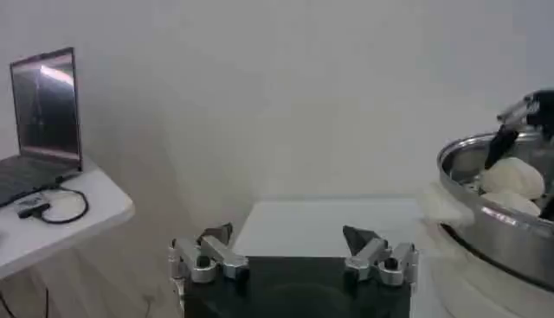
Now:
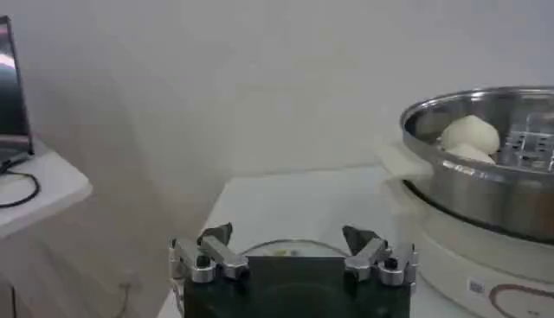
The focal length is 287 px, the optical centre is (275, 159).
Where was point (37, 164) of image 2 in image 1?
[85, 181]
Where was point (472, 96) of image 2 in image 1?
[514, 137]
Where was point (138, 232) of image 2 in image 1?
[164, 247]
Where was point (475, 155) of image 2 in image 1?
[518, 203]
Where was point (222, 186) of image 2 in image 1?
[249, 207]
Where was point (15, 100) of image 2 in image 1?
[71, 119]
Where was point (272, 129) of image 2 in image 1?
[302, 155]
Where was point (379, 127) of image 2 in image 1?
[411, 158]
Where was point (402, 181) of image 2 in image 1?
[441, 225]
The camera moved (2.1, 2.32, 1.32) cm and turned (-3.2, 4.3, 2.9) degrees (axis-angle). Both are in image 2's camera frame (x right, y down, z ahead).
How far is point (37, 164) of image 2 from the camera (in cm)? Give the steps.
In image 1: (85, 181)
Lens distortion: small
Without the rotation = (85, 181) rotated by (3.2, -4.3, -2.9) degrees = (54, 176)
Disparity in x = 54 - 37 = 17 px
Pixels from centre = 54 - 275 = -221 px
Depth = (focal length * move right - pixels from centre * move ahead) / disparity = (287 * 2.1 - (-221) * 1.32) / 17 = (602.7 - (-291.72)) / 17 = 894.42 / 17 = 52.6 cm
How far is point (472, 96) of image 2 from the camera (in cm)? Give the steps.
In image 1: (514, 137)
Lens distortion: small
Without the rotation = (514, 137) rotated by (3.2, -4.3, -2.9) degrees = (479, 112)
Disparity in y = 112 - 96 = 16 px
Pixels from centre = 112 - 159 = -47 px
Depth = (focal length * move down - pixels from centre * move ahead) / disparity = (287 * 2.32 - (-47) * 1.32) / 16 = (665.84 - (-62.04)) / 16 = 727.88 / 16 = 45.5 cm
